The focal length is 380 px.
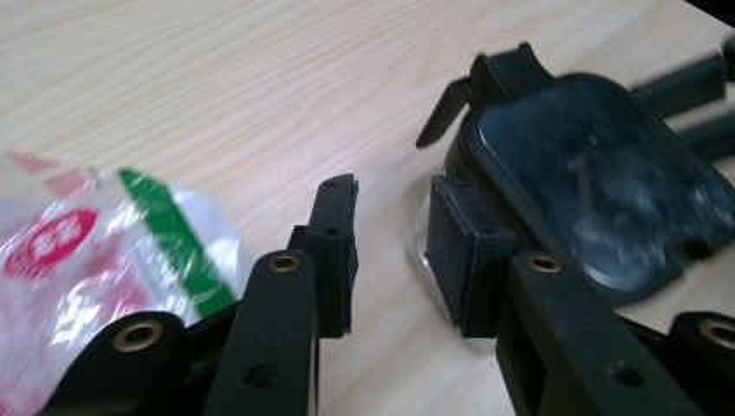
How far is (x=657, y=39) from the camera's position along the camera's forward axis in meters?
0.32

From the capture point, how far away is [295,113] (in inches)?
8.83

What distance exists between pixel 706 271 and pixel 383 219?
7.19 inches

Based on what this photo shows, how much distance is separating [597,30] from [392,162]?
0.776ft

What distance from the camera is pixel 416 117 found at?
0.24 m

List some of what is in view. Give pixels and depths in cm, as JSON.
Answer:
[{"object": "bag", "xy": [94, 252], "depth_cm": 11.9}]

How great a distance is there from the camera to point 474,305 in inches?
3.28

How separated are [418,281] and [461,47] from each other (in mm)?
186

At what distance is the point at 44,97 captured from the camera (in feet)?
0.68

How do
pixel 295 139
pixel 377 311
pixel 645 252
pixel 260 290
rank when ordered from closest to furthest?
pixel 260 290, pixel 645 252, pixel 377 311, pixel 295 139

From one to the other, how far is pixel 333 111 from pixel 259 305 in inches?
7.17

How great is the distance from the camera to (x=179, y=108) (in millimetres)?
215

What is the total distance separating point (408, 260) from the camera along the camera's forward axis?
187mm

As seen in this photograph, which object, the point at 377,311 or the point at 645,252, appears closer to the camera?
the point at 645,252

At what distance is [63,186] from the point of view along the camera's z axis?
12.8cm

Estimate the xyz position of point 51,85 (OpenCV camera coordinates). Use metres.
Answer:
(-0.179, -0.069, 0.211)

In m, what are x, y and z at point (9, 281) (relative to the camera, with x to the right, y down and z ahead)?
(-0.109, 0.022, 0.114)

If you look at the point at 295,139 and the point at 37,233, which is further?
the point at 295,139
